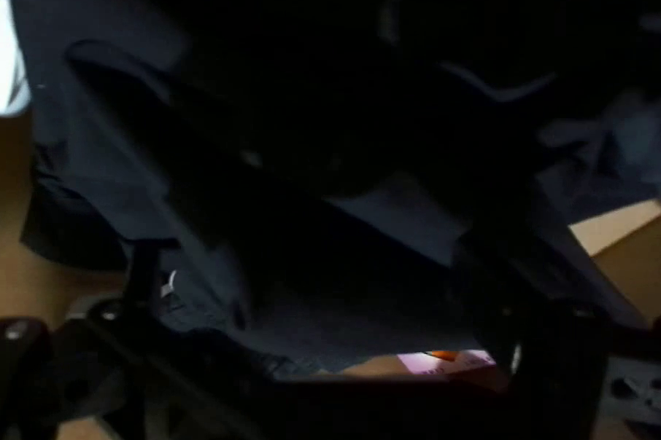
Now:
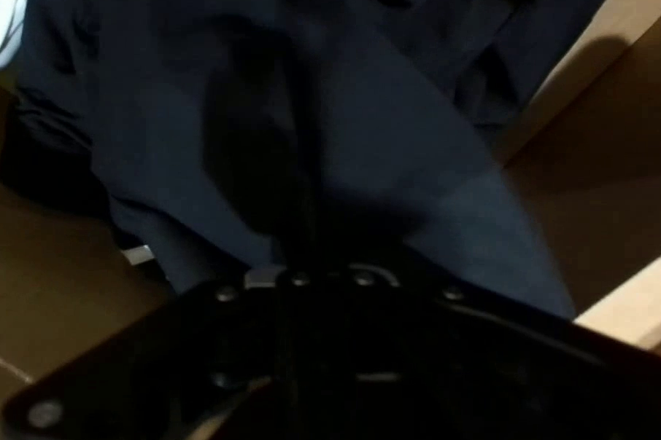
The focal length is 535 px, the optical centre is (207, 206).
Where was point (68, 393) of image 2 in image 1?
on the gripper
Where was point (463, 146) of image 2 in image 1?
moved
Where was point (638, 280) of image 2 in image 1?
out of view
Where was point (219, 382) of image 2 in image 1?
on the gripper
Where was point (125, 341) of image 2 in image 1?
on the gripper
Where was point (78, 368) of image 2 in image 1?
on the gripper
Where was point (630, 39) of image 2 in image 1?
out of view
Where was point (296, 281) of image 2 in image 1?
on the gripper
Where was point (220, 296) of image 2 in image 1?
on the gripper
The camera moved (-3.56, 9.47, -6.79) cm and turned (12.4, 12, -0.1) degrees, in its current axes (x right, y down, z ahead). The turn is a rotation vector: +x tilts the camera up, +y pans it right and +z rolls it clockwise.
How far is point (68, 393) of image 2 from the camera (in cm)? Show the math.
Match in image 1: it moves with the camera, so can't triangulate
Depth by eye ≈ 9.1 cm
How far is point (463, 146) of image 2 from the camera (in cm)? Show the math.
Match in image 1: it moved, so can't triangulate
Depth by eye ≈ 15.9 cm
